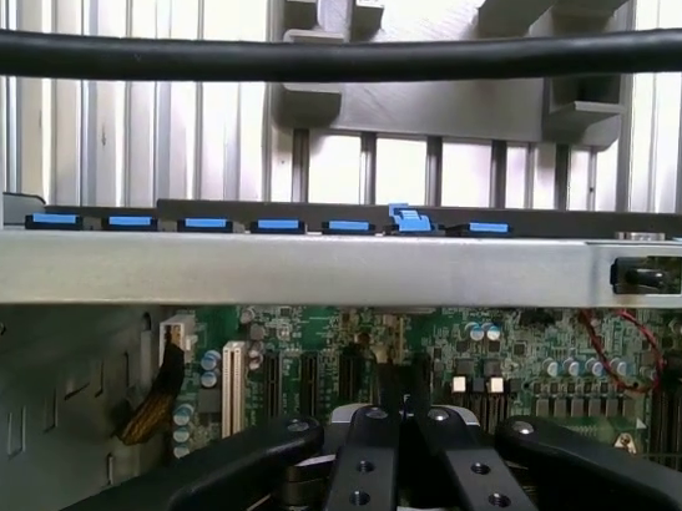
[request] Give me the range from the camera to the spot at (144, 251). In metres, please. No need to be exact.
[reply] Roughly 0.12 m.
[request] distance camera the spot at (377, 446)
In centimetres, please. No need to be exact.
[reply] 10 cm from the camera.
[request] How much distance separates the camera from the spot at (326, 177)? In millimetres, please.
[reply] Maybe 288 mm.
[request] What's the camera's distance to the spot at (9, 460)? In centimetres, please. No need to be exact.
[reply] 15 cm from the camera.
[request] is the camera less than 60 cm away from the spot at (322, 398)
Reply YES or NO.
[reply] YES
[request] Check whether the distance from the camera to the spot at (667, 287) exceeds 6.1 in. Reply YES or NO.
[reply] NO
